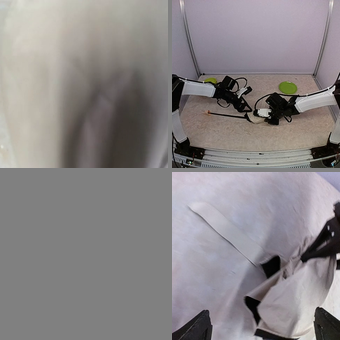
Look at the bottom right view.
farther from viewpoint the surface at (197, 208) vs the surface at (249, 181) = the surface at (249, 181)
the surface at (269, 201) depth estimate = 24.5cm
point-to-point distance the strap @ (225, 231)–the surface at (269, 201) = 12.0cm
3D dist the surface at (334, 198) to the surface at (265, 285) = 45.6cm
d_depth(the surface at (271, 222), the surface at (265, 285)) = 5.0cm
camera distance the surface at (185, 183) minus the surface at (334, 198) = -18.6cm
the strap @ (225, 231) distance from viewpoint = 19.1cm
